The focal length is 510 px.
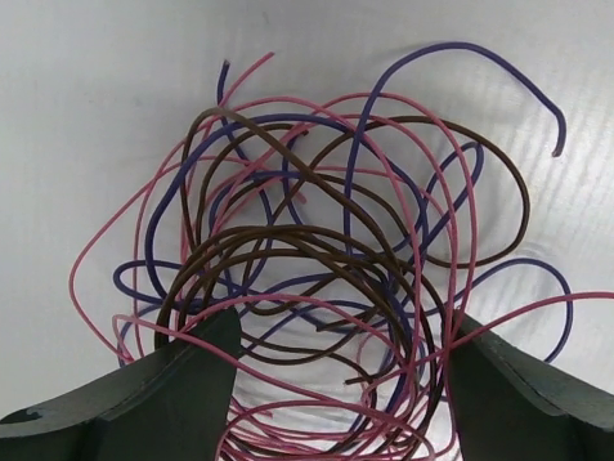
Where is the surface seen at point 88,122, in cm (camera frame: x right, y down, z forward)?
(-7.1, -3.5, 17.2)

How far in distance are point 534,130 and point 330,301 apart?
0.085m

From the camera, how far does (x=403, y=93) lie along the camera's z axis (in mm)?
154

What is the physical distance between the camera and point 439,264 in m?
0.163

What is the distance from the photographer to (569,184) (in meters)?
0.153

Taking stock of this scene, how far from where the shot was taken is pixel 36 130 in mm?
176

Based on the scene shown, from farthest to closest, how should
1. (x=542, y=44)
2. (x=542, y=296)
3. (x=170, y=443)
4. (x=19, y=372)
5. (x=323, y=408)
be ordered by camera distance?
1. (x=19, y=372)
2. (x=323, y=408)
3. (x=542, y=296)
4. (x=542, y=44)
5. (x=170, y=443)

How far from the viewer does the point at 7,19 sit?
6.59 inches

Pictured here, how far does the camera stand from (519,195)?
0.513 feet

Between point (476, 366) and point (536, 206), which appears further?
point (536, 206)

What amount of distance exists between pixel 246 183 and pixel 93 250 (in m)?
0.065

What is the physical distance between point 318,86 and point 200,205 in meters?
0.052

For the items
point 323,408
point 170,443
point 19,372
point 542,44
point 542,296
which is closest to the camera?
point 170,443

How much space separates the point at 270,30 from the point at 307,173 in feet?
0.145

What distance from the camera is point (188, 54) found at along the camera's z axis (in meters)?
0.161

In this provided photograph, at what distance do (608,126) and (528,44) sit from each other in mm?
35

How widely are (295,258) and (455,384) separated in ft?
0.215

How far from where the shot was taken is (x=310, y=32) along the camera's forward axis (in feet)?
0.504

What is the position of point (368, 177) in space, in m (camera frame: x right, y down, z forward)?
(0.019, -0.017, 0.159)

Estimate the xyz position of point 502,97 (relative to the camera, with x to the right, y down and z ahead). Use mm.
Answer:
(59, -40, 149)

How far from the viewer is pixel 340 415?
184 millimetres

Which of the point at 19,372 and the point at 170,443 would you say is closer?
the point at 170,443
